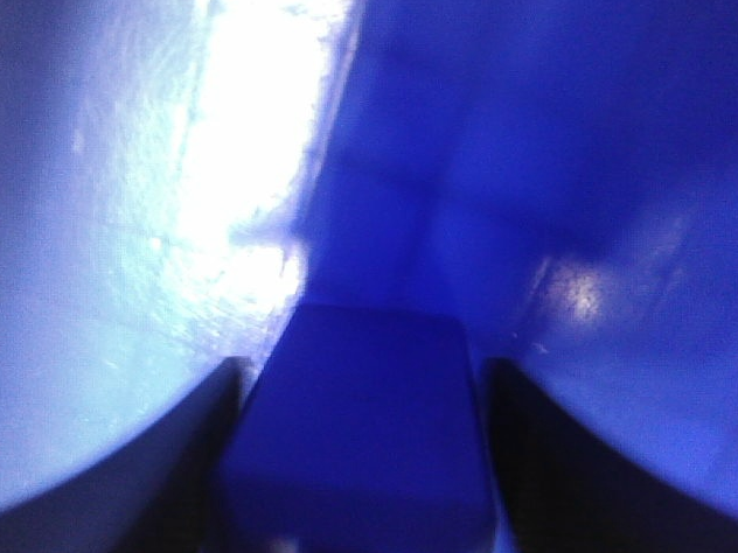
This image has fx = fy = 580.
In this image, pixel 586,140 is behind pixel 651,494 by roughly 5.6 centimetres.
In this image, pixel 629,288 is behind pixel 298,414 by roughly 5.0 centimetres.
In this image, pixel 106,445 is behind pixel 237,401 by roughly 5.6 centimetres.
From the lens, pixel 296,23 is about 11.4 centimetres away.
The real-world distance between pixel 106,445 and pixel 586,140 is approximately 14.7 centimetres.
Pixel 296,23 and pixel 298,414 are 7.6 centimetres apart.
